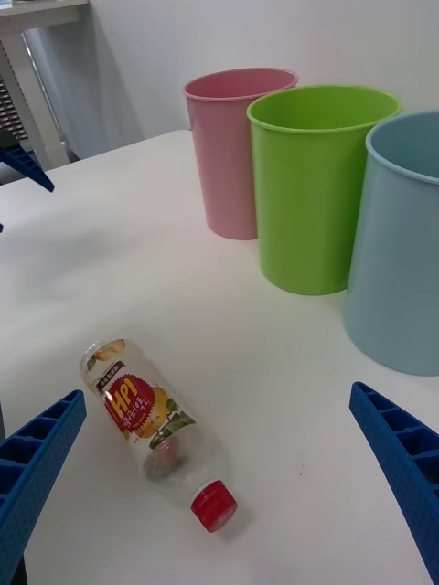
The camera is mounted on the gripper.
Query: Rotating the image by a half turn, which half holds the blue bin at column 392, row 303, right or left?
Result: Left
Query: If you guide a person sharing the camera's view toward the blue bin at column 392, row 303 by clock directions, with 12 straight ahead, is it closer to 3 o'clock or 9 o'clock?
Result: 3 o'clock
